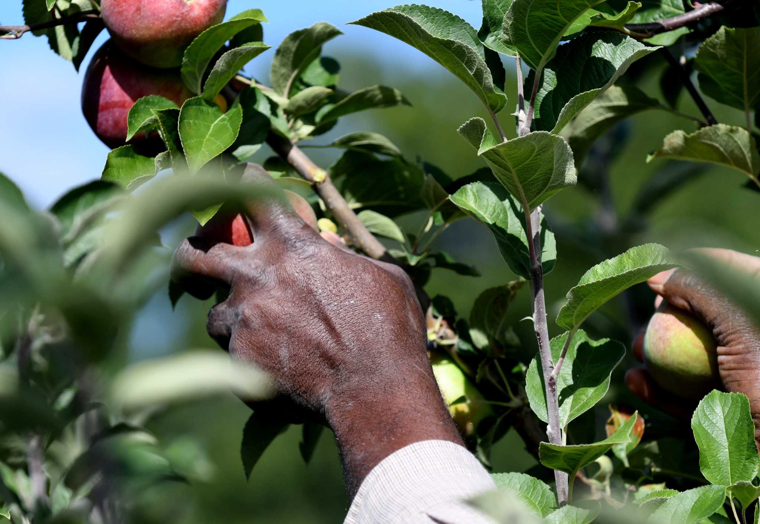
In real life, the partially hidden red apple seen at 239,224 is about three inches long.
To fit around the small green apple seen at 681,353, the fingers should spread three inches.
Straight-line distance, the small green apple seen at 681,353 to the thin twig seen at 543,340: five inches.
